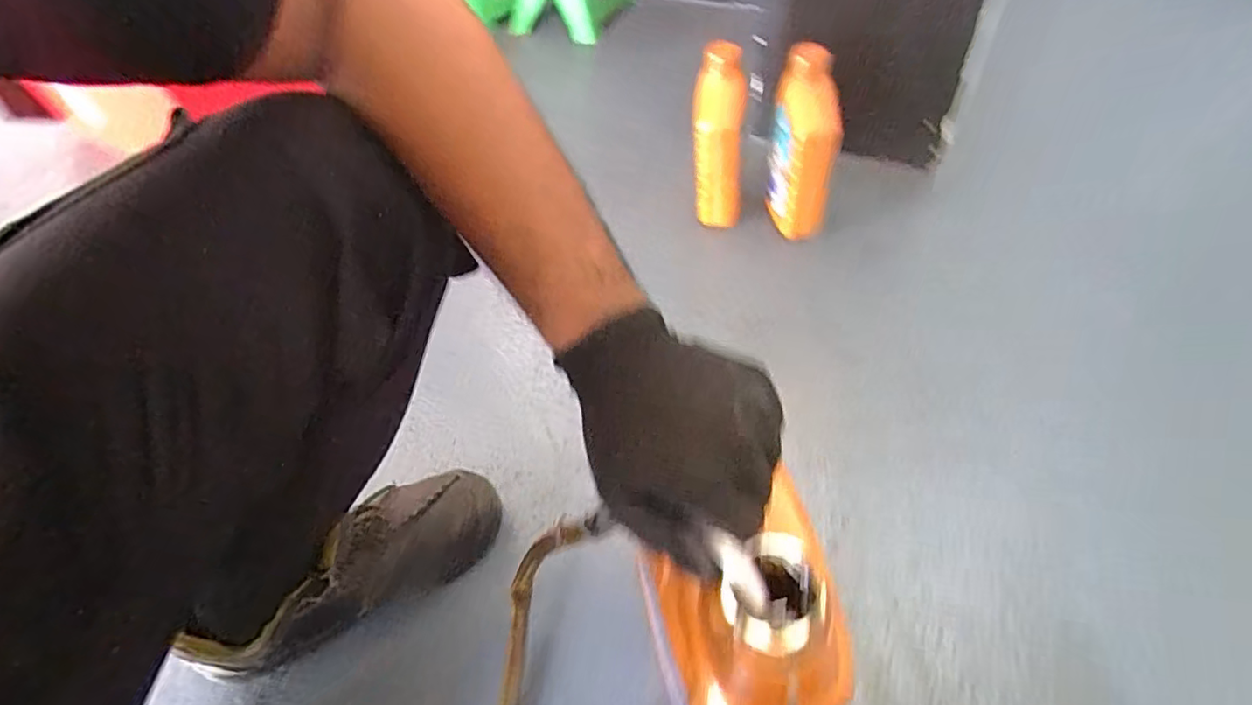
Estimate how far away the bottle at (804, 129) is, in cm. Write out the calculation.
Edge pixels: (817, 43), (795, 240)
Actual span: about 26.8 cm
Span in pixels = sqrt((817 - 795)^2 + (240 - 43)^2) = 198 px
Focal length: about 580 px
Depth = focal length * actual span / span in pixels = 580 * 26.8 / 198 = 78.5 cm
